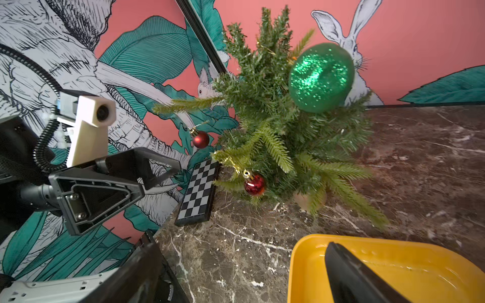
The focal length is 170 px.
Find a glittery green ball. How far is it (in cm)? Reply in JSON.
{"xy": [321, 77], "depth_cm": 14.1}
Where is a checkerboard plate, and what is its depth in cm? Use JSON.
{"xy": [197, 194], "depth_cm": 65.6}
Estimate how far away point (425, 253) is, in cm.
25.1
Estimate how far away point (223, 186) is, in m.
0.243
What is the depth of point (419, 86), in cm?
44.9
